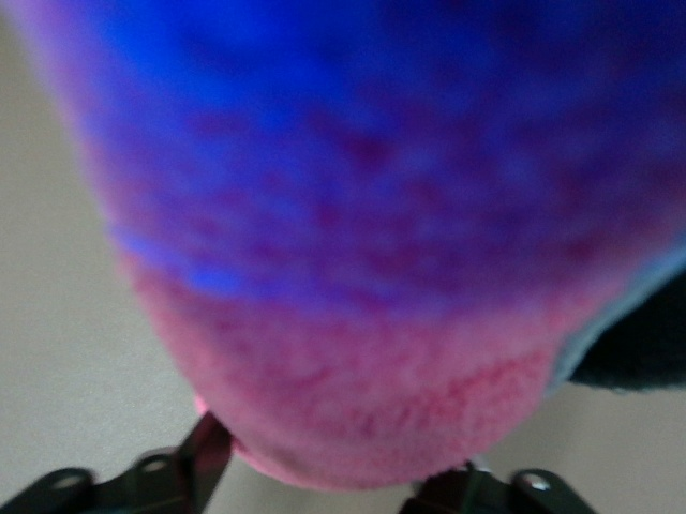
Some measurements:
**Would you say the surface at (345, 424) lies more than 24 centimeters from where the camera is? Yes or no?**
No.

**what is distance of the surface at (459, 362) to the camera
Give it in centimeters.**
I'd say 12.3 centimeters.

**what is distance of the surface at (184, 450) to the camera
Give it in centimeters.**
Close to 12.1 centimeters.

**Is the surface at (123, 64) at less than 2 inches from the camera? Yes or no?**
No.

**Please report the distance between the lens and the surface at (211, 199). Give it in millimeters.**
I'd say 135 millimeters.

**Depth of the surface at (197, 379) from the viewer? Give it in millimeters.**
It's roughly 152 millimeters from the lens.

